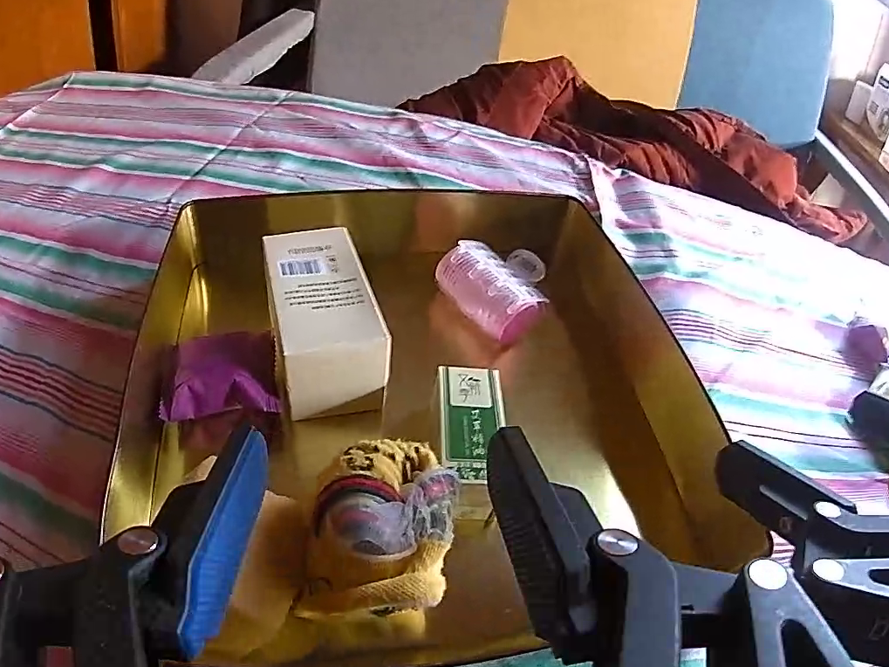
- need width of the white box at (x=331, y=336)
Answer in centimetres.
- Looks like 5.3 cm.
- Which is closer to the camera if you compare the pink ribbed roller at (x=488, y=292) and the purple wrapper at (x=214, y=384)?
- The purple wrapper is the nearer one.
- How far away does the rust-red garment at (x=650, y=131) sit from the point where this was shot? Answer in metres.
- Depth: 0.616 m.
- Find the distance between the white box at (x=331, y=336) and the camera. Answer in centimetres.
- Somewhere near 24.9 cm.
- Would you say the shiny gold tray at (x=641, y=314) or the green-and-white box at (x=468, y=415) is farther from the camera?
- The farther one is the shiny gold tray.
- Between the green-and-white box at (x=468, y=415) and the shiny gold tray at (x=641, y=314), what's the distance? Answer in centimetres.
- That's roughly 13.2 cm.
